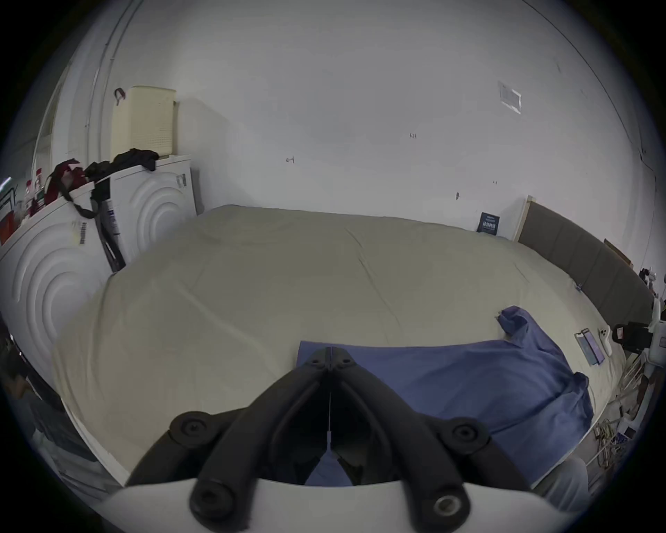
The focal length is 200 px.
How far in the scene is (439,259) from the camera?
1.975ft

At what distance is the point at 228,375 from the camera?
0.792ft

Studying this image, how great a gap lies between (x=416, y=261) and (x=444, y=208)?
0.666 metres

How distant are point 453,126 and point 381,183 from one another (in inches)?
21.59

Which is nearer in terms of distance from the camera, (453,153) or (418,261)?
(418,261)

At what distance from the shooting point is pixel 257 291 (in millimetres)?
408

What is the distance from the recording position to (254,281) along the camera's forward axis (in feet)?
1.436

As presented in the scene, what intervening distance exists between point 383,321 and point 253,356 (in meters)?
0.242

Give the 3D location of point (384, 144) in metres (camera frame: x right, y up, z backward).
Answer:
(0.262, 0.628, -0.862)

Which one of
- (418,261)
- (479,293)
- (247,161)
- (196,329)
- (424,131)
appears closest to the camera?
(196,329)

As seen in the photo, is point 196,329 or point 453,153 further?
point 453,153

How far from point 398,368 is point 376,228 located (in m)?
0.631

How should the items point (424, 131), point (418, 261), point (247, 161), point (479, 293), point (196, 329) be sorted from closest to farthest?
1. point (196, 329)
2. point (479, 293)
3. point (418, 261)
4. point (424, 131)
5. point (247, 161)

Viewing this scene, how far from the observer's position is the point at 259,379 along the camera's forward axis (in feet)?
0.804

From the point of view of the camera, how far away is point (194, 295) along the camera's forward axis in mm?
374

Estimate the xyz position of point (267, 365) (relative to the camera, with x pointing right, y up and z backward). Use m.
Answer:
(-0.102, -0.150, -0.267)

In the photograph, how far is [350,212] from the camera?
1.058 m

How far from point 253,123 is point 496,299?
1313mm

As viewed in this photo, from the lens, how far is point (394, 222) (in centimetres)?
89.1

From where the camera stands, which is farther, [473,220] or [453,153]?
[473,220]

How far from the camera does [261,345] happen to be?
0.969ft

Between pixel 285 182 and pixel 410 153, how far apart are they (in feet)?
2.251

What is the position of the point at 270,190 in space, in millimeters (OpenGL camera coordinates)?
(-354, 432, -1020)
